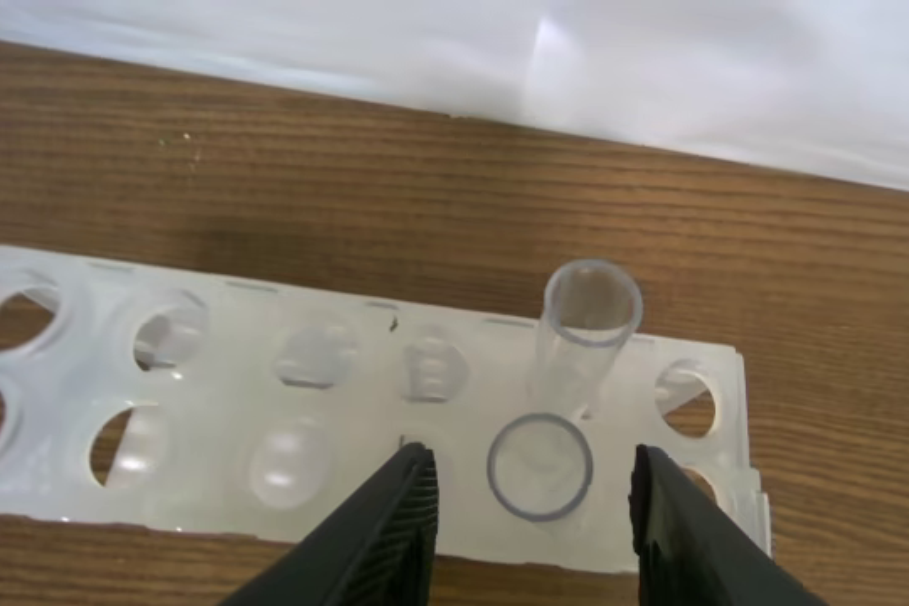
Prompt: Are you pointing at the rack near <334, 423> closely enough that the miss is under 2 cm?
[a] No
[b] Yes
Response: [a]

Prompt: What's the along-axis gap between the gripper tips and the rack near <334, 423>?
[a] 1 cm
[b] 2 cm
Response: [b]

